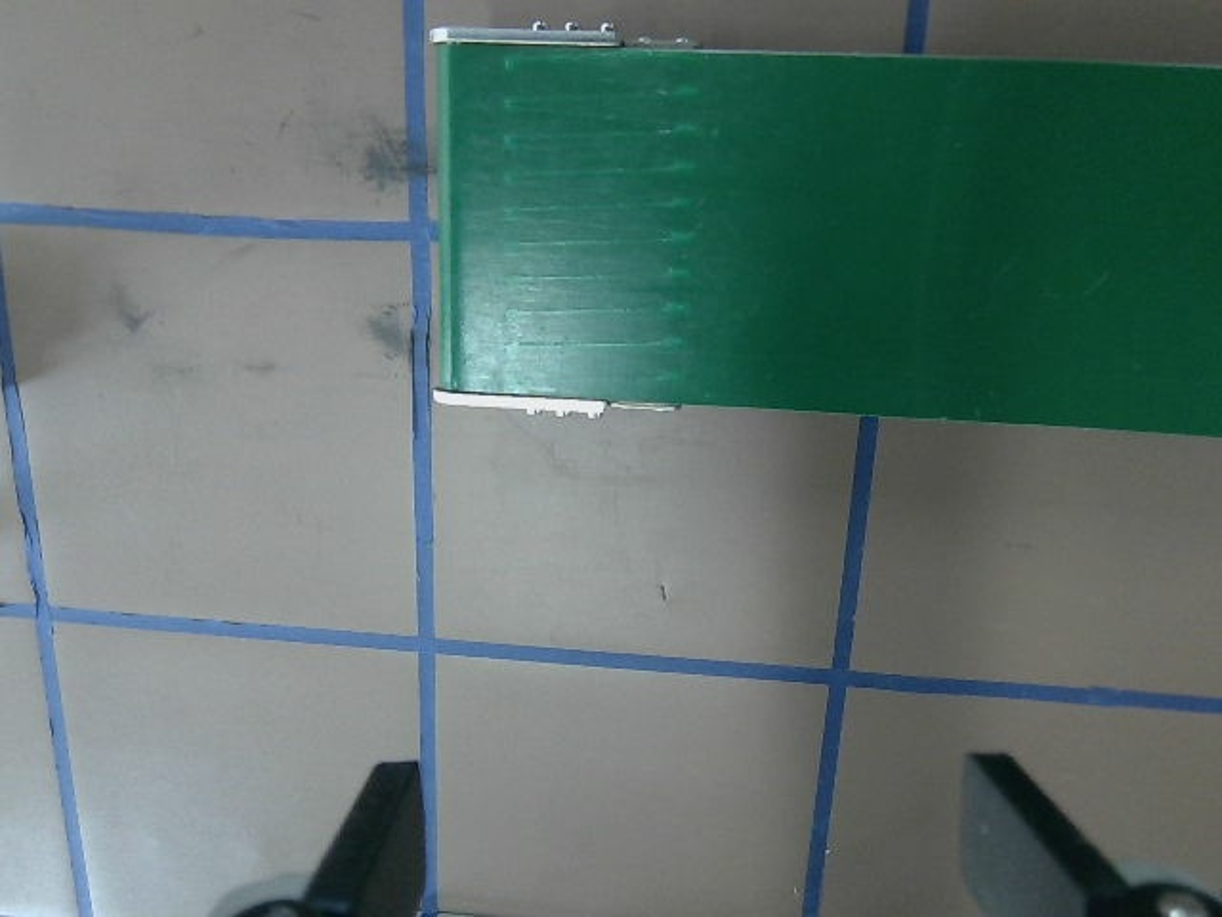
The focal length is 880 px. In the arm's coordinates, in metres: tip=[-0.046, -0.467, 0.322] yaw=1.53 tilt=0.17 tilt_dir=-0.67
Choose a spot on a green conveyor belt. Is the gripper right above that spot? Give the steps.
Green conveyor belt: at (898, 237)
Going straight down, the gripper lands at: (700, 421)
Offset right in the picture ≈ 0.085 m
Offset up in the picture ≈ 0.095 m
Picture right, in the arm's axes = (cos(yaw), sin(yaw)) = (cos(1.53), sin(1.53)) = (0.041, 0.999)
Picture up, in the arm's axes = (-sin(yaw), cos(yaw)) = (-0.999, 0.041)
Move = offset right × picture right + offset up × picture up = 0.085 × (0.041, 0.999) + 0.095 × (-0.999, 0.041) = (-0.091, 0.089) m
Goal = tip + move = (-0.046, -0.467) + (-0.091, 0.089) = (-0.137, -0.378) m
Distance to move = √((-0.091)² + 0.089²) = 0.127 m
Lined up (within 0.02 m)? 0.127 ≥ 0.02, so no
